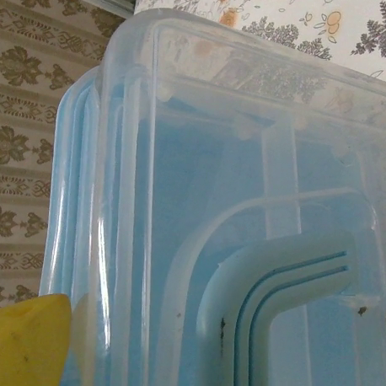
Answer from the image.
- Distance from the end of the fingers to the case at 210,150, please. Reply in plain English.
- The gap from the gripper tips to the case at 210,150 is around 4.5 centimetres.
